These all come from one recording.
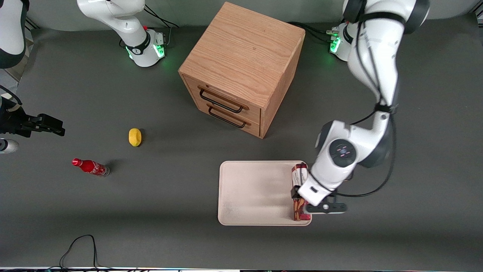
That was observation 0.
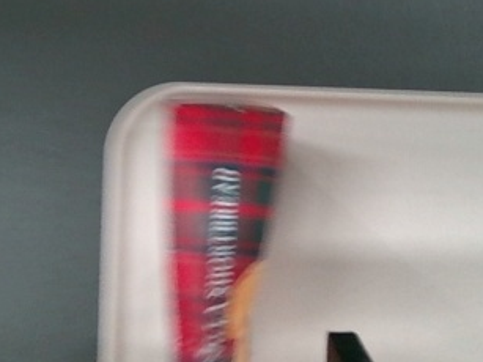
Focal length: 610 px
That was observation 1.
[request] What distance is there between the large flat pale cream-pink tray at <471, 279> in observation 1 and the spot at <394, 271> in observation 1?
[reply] 39 mm
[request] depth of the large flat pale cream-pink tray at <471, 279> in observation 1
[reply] 315 mm
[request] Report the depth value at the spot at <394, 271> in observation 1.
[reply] 309 mm
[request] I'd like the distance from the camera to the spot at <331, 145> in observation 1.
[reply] 306 mm
